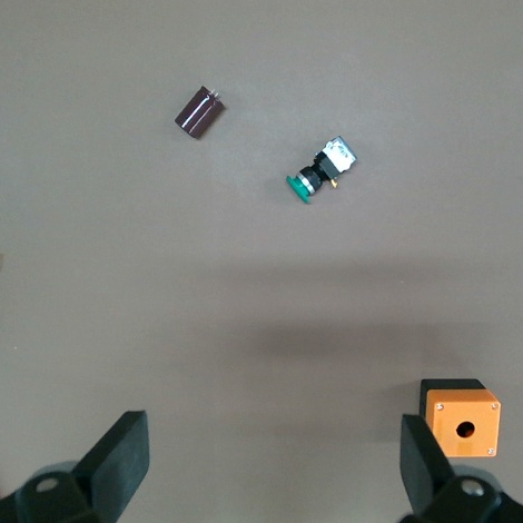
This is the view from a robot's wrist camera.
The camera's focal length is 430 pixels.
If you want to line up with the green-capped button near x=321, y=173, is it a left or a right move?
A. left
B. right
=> B. right
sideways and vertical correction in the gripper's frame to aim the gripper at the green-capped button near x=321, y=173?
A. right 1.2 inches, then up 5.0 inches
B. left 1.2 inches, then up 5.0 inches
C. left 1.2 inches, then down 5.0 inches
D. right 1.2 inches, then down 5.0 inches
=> A. right 1.2 inches, then up 5.0 inches
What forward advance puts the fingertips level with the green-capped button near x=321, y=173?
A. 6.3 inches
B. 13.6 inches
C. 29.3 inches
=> B. 13.6 inches
